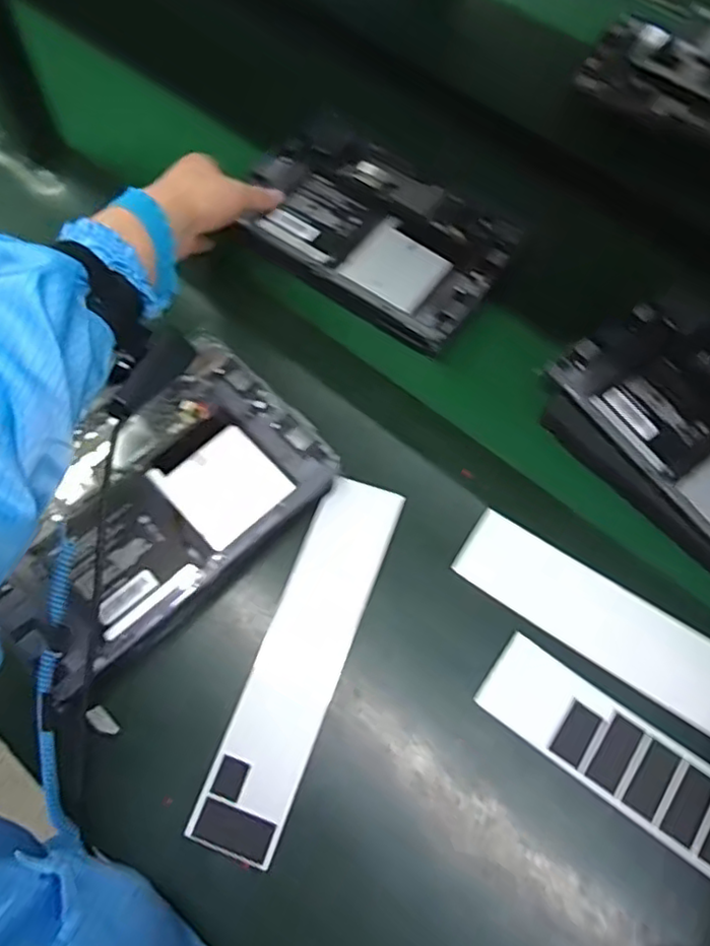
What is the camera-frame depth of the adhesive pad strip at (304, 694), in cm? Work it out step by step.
Edges: (372, 485), (225, 853)
Actual size across the line of sight ≈ 28.0 cm
Size in pixels = √((372 - 225)² + (853 - 485)²) = 396 px
Focal length ≈ 660 px
Distance = focal length · actual size / size in pixels = 660 · 28.0 / 396 = 46.7 cm
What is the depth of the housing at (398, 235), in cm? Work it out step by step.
Edges: (254, 167), (482, 302)
Actual size across the line of sight ≈ 24.4 cm
Size in pixels = √((482 - 254)² + (302 - 167)²) = 265 px
Distance = focal length · actual size / size in pixels = 660 · 24.4 / 265 = 60.8 cm
